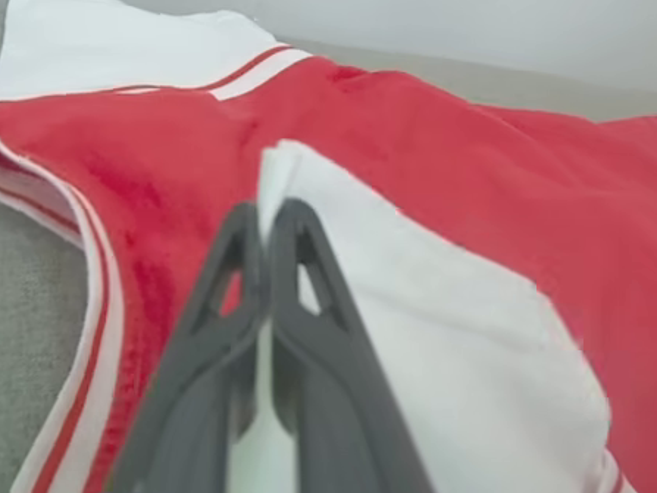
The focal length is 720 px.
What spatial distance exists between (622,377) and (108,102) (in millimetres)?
214

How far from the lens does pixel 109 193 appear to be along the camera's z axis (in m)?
0.22

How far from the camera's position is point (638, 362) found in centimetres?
28.5

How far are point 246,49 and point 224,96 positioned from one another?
0.05 m

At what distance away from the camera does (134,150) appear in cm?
23.0

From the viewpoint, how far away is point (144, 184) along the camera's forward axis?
0.22 metres

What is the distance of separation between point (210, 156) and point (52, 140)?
0.05 meters

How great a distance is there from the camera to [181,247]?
20.8 centimetres

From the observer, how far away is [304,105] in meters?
0.32

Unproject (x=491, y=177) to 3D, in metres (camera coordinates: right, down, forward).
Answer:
(0.074, -0.032, 0.332)

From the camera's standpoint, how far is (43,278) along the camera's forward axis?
0.20 m

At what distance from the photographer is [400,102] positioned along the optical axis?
33.5 cm

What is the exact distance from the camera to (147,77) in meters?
0.29

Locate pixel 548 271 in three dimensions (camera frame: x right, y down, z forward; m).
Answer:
(0.089, 0.010, 0.300)

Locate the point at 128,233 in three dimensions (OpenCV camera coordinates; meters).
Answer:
(-0.060, -0.004, 0.208)

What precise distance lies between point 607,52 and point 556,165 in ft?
1.40
